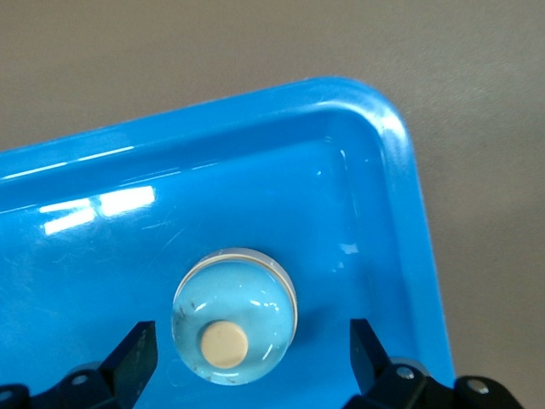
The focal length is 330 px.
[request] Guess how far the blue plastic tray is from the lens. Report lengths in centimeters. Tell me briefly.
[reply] About 17.8 cm.
